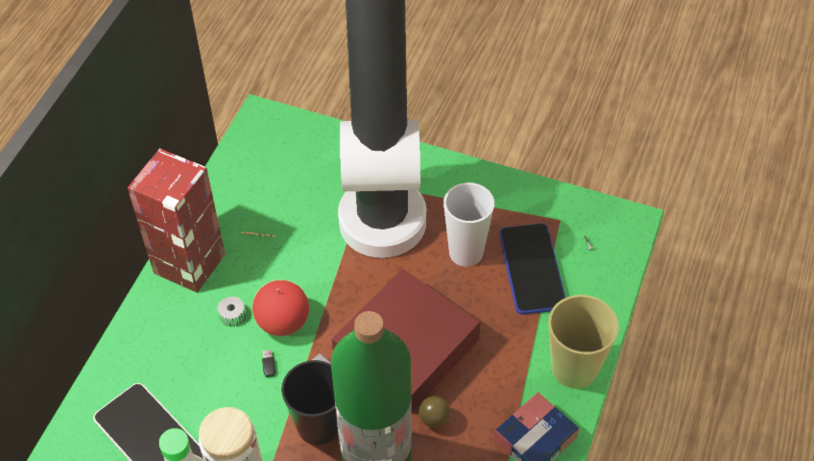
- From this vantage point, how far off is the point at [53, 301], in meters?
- 1.68 metres
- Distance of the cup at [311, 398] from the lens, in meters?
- 1.57 metres
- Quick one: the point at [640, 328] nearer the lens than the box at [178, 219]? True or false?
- False
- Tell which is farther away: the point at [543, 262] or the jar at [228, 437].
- The point at [543, 262]
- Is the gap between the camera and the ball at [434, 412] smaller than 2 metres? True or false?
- True
